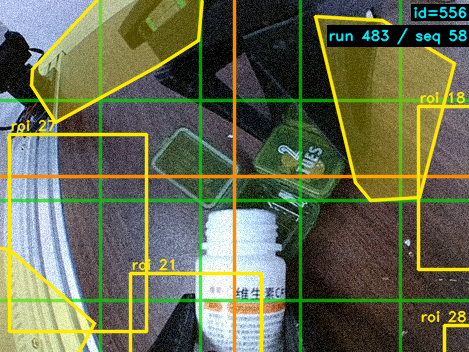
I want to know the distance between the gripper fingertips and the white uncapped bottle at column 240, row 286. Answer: It measures 0.028 m.
